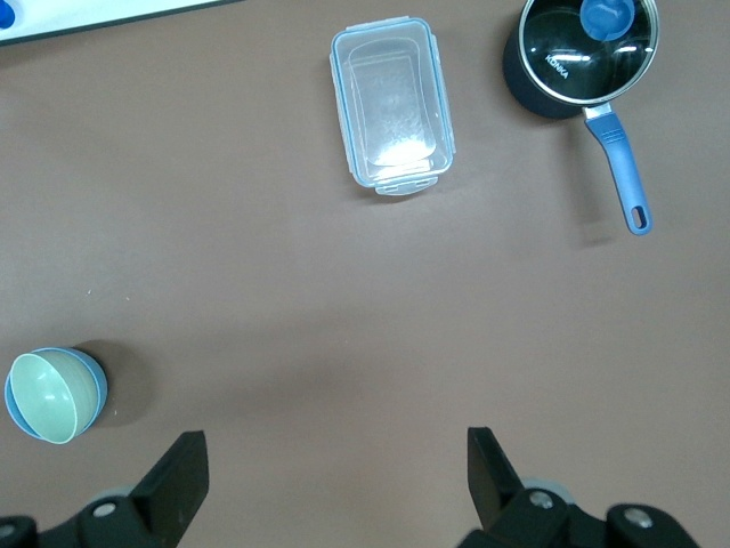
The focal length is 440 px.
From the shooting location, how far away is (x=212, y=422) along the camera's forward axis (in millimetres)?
664

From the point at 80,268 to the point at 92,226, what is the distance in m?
0.066

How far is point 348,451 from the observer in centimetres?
66.1

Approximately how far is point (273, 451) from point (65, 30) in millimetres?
684

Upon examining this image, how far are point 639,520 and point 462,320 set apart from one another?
0.559m

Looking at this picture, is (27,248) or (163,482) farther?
(27,248)

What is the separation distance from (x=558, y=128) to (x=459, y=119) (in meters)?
0.143

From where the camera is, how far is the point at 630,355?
645 millimetres

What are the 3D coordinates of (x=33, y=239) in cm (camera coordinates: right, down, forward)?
(-49.8, -5.5, 65.1)

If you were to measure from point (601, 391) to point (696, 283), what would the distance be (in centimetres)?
20.7

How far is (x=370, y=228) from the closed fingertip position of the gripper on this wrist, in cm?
49.5

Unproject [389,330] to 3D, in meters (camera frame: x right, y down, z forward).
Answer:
(0.032, 0.080, 0.649)

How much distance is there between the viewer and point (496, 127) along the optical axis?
63.0 cm

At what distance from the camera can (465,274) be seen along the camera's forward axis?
0.643 metres

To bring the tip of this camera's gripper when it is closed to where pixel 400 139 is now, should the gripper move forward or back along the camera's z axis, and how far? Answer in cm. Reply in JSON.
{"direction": "forward", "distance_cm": 40.7}

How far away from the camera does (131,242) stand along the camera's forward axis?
25.57 inches

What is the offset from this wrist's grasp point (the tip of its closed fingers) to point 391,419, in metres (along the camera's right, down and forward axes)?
(0.047, 0.154, 0.493)

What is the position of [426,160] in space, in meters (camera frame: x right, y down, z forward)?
(0.075, -0.149, 0.571)

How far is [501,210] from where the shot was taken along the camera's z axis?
2.090 ft

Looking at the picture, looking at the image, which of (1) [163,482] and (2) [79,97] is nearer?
(1) [163,482]

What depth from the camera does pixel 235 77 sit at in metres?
0.631

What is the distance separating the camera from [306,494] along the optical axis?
66.6cm

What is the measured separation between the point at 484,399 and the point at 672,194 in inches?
15.79

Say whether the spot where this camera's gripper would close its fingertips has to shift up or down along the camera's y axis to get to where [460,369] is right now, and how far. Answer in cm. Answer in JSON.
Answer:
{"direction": "down", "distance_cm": 7.8}
